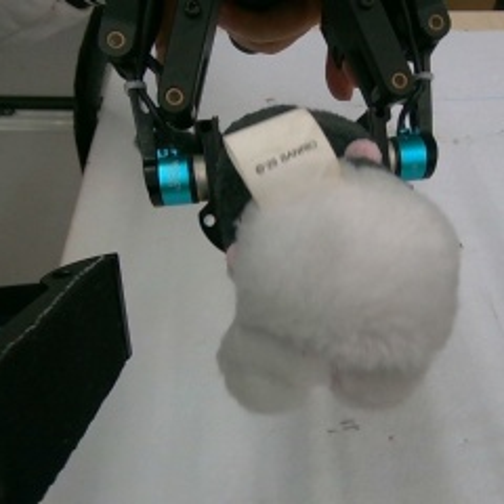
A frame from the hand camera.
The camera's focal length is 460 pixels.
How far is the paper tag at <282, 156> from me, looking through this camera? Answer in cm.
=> Somewhere near 8.5 centimetres.
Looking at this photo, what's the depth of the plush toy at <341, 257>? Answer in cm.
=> That's 8.0 centimetres.
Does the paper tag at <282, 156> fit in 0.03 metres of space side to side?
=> Yes
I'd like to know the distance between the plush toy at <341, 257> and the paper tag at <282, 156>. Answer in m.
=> They're about 0.022 metres apart.
